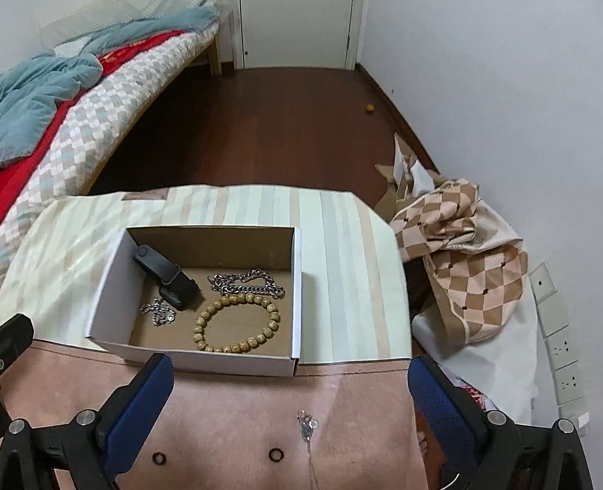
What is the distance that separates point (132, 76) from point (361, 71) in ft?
5.682

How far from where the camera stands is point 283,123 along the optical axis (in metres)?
1.339

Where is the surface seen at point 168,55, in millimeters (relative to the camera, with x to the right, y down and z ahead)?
(-523, -790, 885)

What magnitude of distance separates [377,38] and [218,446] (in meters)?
2.080

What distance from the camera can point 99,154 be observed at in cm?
51.4

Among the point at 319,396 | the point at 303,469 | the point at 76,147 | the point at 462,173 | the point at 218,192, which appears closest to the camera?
the point at 303,469

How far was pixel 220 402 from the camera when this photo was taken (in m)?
0.221

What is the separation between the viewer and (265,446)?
20.0 centimetres

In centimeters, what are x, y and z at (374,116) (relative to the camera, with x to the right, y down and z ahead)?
(40.9, -73.1, 146.4)

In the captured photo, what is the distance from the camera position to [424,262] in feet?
1.835

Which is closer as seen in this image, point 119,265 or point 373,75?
point 119,265

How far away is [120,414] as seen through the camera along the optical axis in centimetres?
5.9

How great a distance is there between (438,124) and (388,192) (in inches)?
20.89

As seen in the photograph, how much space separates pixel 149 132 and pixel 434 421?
1622 millimetres

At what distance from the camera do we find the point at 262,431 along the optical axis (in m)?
0.208

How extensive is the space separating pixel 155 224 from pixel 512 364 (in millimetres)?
740

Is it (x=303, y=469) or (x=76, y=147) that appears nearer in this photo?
(x=303, y=469)

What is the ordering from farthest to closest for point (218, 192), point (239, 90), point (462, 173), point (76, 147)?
point (239, 90) > point (462, 173) > point (76, 147) > point (218, 192)

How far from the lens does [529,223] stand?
578mm

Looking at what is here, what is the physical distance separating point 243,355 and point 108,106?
30.19 inches

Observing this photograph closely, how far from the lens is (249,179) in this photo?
3.507 ft

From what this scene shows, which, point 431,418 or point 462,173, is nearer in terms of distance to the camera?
point 431,418

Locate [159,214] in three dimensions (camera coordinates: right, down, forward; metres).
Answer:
(-0.187, -0.044, 0.344)
